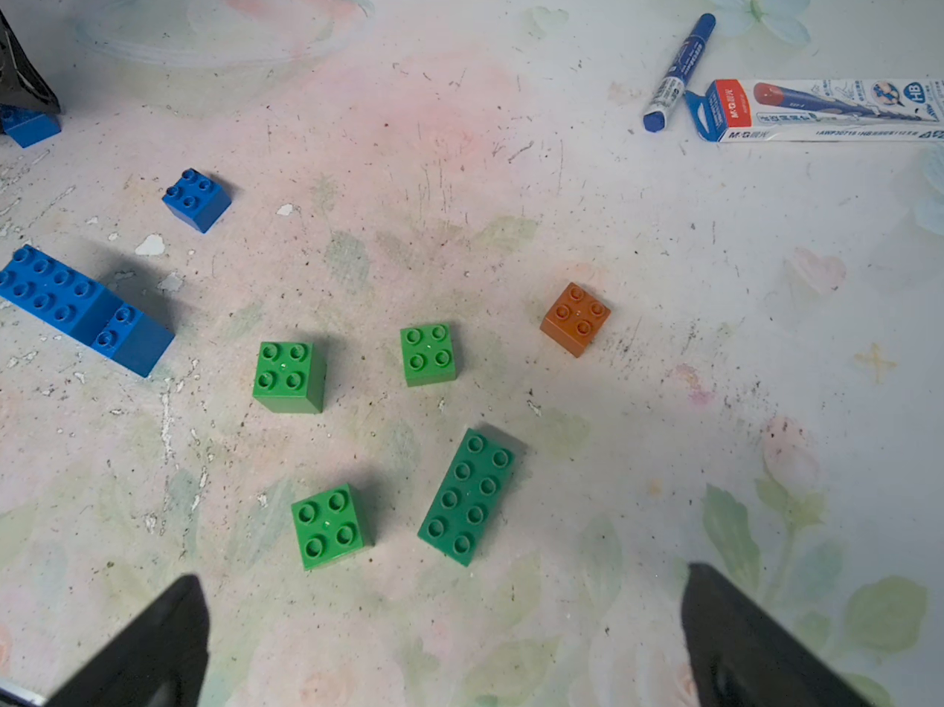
In terms of distance to the camera, between the long green brick at (x=462, y=508) and the blue brick at (x=195, y=196) the larger belongs to the blue brick.
A gripper closing on the long green brick at (x=462, y=508) needs an opening of about 32 millimetres.
Looking through the camera, the blue marker at (x=695, y=41) is about 410 millimetres away.
The distance between the lens and the orange brick at (x=576, y=317) is 321 millimetres.
